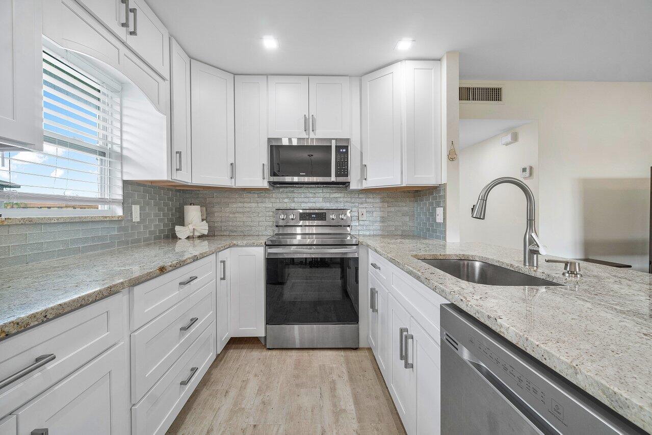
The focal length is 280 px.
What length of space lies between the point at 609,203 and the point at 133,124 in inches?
177

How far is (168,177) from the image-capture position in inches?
75.3

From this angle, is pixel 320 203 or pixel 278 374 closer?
pixel 278 374

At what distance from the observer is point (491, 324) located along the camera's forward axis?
25.4 inches

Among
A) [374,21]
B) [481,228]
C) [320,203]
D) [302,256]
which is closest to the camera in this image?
[374,21]

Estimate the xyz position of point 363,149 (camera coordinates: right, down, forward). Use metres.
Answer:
(0.34, -0.62, 2.51)

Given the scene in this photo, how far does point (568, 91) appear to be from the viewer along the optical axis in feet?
9.22

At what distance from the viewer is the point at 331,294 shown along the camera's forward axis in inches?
89.1

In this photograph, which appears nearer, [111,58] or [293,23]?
[111,58]

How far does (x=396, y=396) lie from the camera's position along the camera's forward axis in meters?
1.47

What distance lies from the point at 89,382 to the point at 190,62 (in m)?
2.25

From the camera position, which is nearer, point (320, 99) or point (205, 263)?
point (205, 263)

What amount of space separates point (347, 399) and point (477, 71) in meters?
2.79

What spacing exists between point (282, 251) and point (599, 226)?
337 cm

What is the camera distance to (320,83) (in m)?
2.51

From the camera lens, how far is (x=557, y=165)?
2969mm

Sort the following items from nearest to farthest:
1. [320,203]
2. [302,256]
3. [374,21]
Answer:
[374,21] → [302,256] → [320,203]

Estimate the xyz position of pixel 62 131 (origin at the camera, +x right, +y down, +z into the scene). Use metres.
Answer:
(-1.37, -0.45, 1.45)

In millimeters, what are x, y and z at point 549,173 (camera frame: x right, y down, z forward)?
(2383, -468, 2969)

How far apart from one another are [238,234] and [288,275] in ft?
2.82

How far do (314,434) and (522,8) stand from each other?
8.78ft

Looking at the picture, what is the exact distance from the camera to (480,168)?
4.33 meters

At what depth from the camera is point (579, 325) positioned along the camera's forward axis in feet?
1.95
